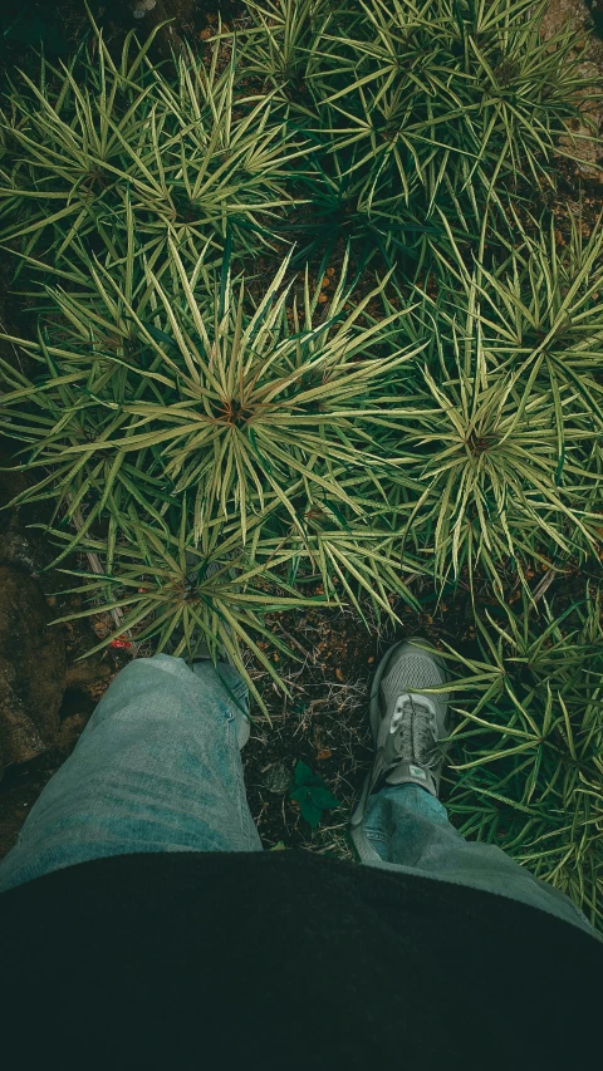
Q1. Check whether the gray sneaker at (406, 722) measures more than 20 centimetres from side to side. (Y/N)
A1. N.

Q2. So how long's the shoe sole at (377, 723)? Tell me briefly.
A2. I'd guess 29.5 centimetres.

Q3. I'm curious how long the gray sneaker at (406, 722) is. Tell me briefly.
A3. 26.7 centimetres end to end.

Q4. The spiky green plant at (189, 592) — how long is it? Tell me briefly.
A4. I'd say 31.3 centimetres.

